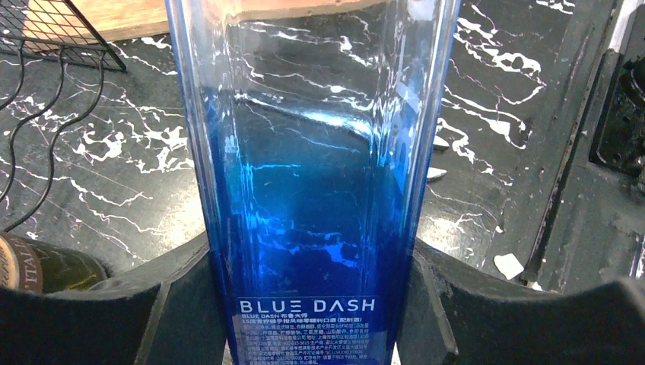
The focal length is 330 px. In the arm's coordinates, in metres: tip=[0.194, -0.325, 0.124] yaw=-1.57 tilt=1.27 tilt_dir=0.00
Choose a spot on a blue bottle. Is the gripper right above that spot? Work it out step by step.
Blue bottle: at (312, 75)
Spot straight below the gripper: (311, 224)
Offset right in the picture ≈ 0.001 m
Offset up in the picture ≈ 0.012 m
Picture right, in the arm's axes = (cos(yaw), sin(yaw)) = (cos(-1.57), sin(-1.57)) = (0.001, -1.000)
Picture up, in the arm's axes = (-sin(yaw), cos(yaw)) = (1.000, 0.001)
Move = offset right × picture right + offset up × picture up = 0.001 × (0.001, -1.000) + 0.012 × (1.000, 0.001) = (0.012, -0.001) m
Target = tip + move = (0.194, -0.325) + (0.012, -0.001) = (0.206, -0.326) m
Distance to move = √(0.012² + (-0.001)²) = 0.012 m
Lined up (within 0.02 m)? 0.012 < 0.02, so yes
